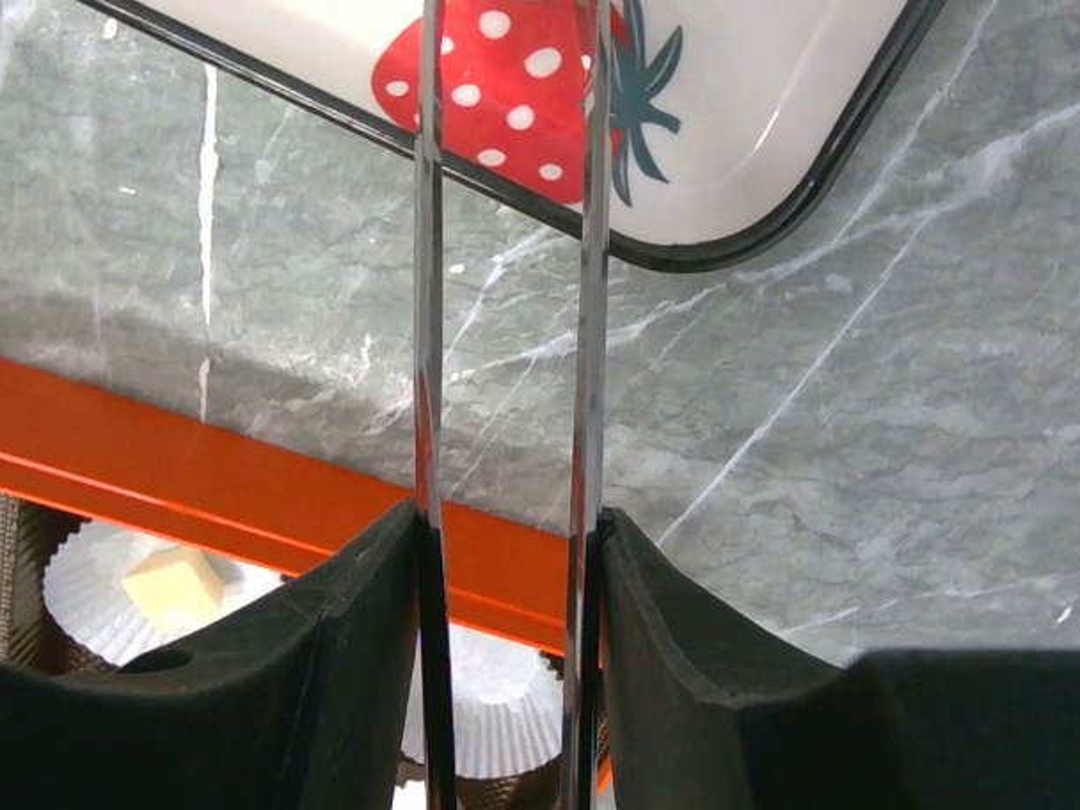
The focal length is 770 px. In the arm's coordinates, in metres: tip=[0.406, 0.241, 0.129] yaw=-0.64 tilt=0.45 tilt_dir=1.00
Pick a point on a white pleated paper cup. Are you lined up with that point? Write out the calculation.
White pleated paper cup: at (87, 603)
Where the gripper would land: (534, 334)
Offset right in the picture ≈ -0.161 m
Offset up in the picture ≈ -0.094 m
Picture right, in the arm's axes = (cos(yaw), sin(yaw)) = (cos(-0.64), sin(-0.64)) = (0.802, -0.597)
Picture up, in the arm's axes = (-sin(yaw), cos(yaw)) = (0.597, 0.802)
Move = offset right × picture right + offset up × picture up = -0.161 × (0.802, -0.597) + (-0.094) × (0.597, 0.802) = (-0.185, 0.021) m
Goal = tip + move = (0.406, 0.241) + (-0.185, 0.021) = (0.221, 0.262) m
Length of the move = √((-0.185)² + 0.021²) = 0.186 m
Lined up (within 0.02 m)? 0.186 ≥ 0.02, so no
